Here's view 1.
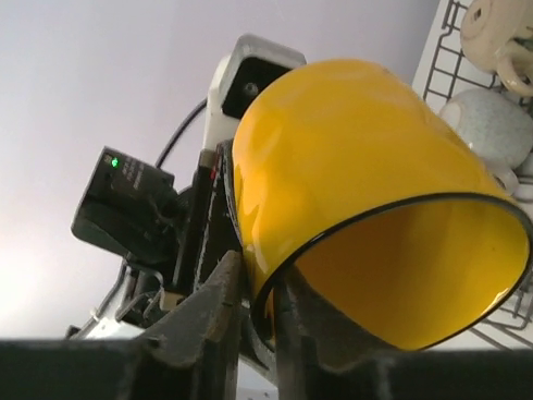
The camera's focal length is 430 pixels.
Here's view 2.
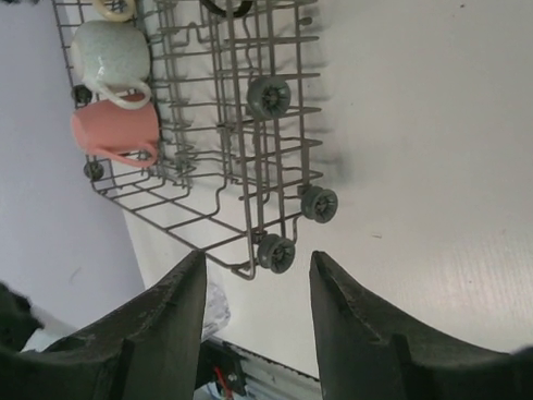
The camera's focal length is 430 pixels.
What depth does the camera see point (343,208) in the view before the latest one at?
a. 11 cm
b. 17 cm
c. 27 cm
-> a
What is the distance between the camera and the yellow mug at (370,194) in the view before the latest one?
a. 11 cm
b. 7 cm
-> a
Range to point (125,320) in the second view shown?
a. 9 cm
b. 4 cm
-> a
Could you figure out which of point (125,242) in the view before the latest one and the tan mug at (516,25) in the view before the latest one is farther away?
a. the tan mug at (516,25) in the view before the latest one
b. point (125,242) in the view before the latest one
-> a
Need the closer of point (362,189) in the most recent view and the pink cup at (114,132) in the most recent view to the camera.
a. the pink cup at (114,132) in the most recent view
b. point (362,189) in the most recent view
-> b
